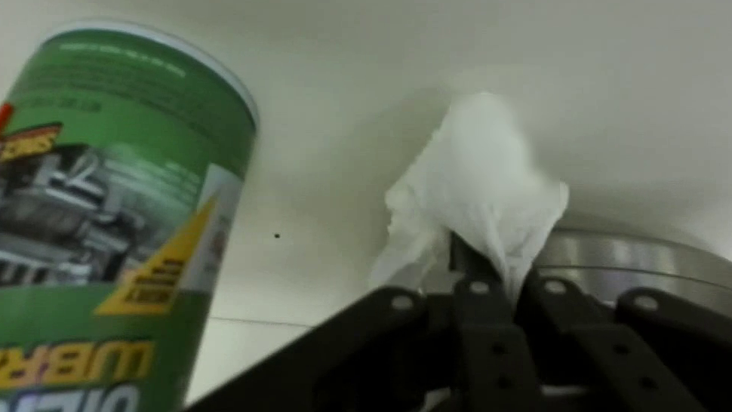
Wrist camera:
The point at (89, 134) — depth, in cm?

12.6 cm

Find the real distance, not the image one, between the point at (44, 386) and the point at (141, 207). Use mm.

40 mm

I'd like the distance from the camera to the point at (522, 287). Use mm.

134 mm

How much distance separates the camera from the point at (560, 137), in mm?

162 mm

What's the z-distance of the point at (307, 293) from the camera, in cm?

31.5 cm

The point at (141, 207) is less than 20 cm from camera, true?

yes

